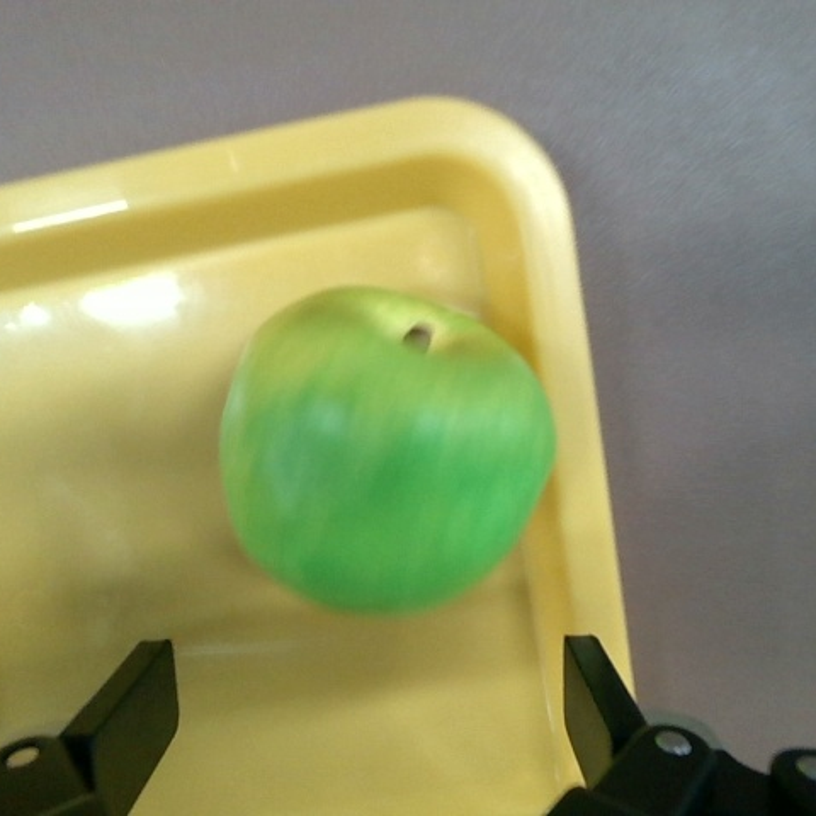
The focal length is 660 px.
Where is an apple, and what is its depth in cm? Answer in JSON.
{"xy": [383, 446], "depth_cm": 13.6}
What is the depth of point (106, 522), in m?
0.22
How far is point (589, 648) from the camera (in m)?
0.14
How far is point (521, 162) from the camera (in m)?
0.16
